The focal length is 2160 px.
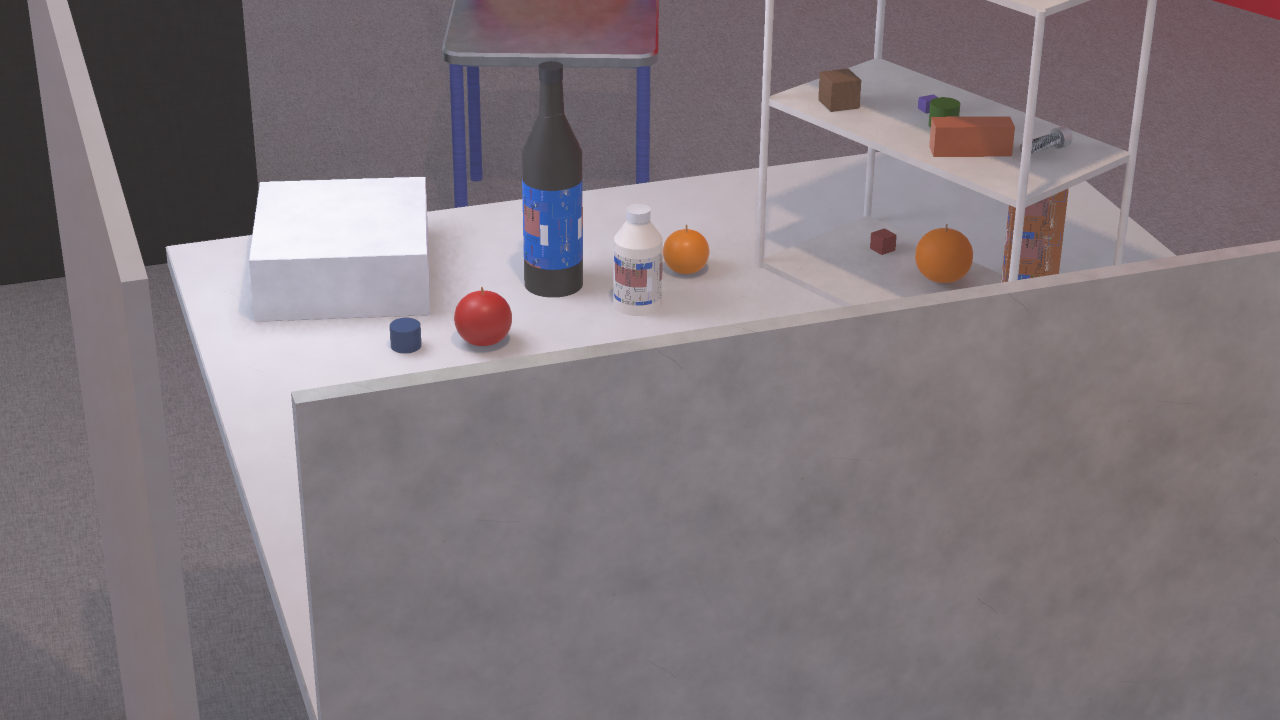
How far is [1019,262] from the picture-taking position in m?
2.613

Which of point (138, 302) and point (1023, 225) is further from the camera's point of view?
point (1023, 225)

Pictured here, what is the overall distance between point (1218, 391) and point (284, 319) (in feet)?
3.920

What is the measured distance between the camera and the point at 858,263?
111.49 inches

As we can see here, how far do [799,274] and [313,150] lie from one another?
2477 mm

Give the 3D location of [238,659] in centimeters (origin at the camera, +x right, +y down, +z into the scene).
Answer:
(-62.5, 46.6, 336.0)

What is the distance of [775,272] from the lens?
2822 millimetres

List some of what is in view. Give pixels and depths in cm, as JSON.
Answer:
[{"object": "block", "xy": [883, 241], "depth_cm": 284.4}, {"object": "box", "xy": [340, 249], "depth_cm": 268.3}]

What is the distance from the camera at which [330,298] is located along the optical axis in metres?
2.692

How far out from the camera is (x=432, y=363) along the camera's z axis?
261.0 cm

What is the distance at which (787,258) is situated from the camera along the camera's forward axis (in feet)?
9.327

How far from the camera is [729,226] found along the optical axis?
2946 mm

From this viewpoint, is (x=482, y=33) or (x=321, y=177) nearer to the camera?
(x=482, y=33)

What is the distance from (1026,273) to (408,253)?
0.758 metres

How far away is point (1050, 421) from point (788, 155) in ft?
10.193

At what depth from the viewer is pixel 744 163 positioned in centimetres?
500.5

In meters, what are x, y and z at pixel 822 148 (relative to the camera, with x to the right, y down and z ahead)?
(0.430, -0.498, 5.084)

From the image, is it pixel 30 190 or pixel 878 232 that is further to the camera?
pixel 30 190
